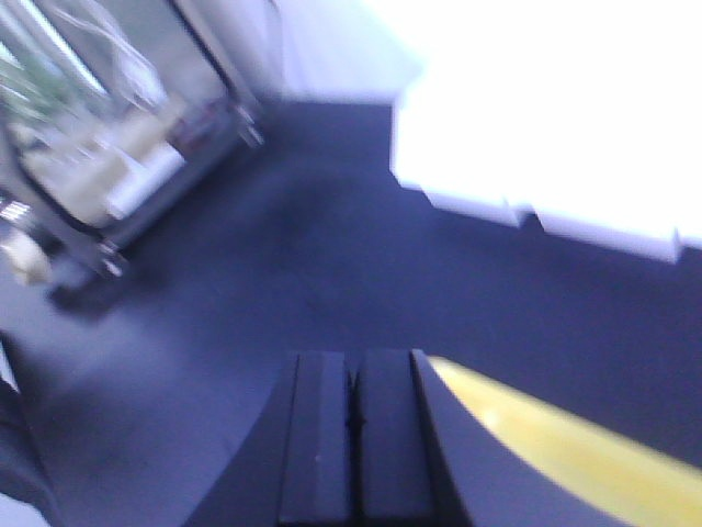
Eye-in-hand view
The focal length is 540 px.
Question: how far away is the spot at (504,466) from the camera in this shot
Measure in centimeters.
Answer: 7.3 centimeters

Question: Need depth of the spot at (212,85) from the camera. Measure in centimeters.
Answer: 104.2 centimeters

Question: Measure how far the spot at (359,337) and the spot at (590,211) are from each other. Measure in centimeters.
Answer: 27.0 centimeters

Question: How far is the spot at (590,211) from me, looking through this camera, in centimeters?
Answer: 48.4 centimeters

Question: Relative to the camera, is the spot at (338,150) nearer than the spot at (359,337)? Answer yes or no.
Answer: no

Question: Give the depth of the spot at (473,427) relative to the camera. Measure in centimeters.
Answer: 8.3 centimeters

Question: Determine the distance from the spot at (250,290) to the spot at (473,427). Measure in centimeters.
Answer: 70.3 centimeters

